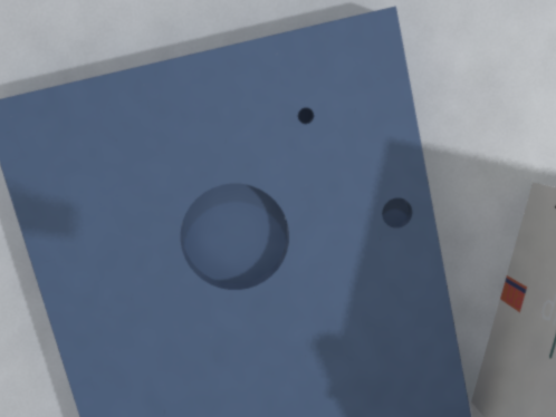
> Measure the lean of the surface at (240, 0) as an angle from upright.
90 degrees.
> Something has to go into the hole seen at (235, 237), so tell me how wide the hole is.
43 millimetres.
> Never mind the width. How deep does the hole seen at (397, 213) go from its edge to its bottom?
6 millimetres.
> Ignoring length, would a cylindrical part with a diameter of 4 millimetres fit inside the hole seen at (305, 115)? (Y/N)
Y.
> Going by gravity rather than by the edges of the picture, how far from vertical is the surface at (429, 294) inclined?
90 degrees.
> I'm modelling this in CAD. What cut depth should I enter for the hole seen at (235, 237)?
10 millimetres.
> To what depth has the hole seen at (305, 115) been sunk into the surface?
7 millimetres.
